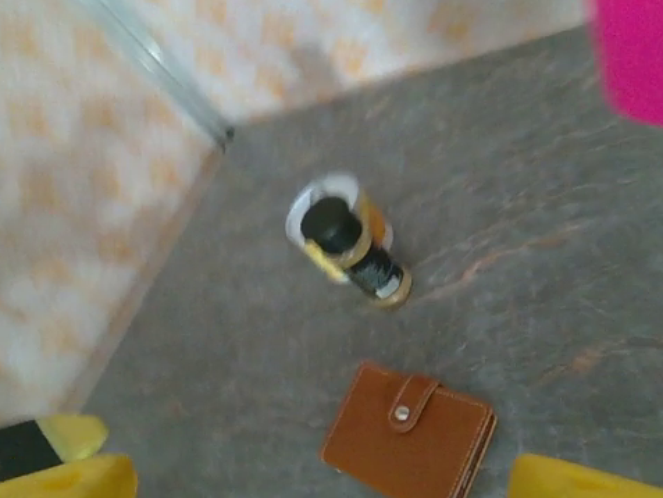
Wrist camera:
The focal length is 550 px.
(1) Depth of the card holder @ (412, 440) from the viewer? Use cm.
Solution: about 34.0 cm
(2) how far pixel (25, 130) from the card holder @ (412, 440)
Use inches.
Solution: about 24.2 in
